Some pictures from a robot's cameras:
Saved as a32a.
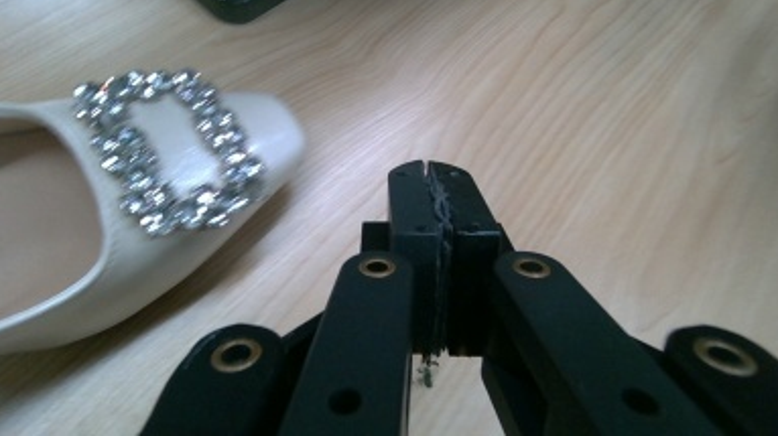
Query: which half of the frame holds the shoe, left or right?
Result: Left
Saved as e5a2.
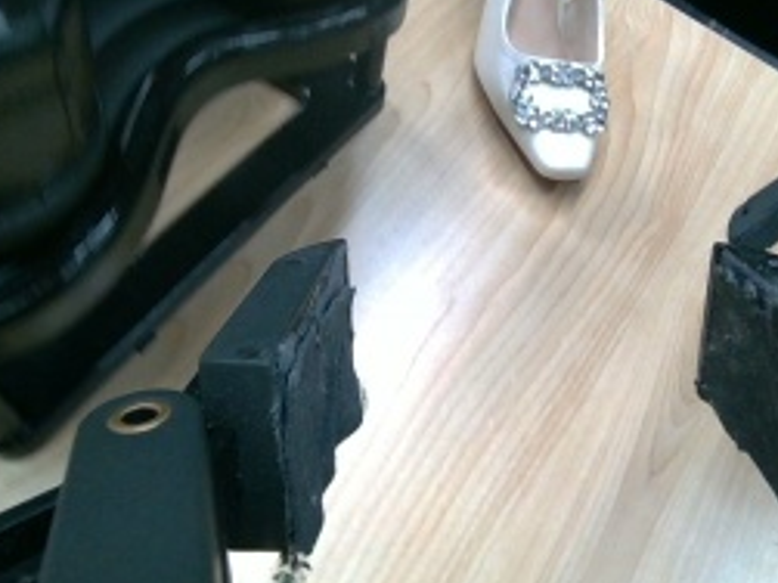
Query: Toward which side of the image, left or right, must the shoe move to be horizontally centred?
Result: Left
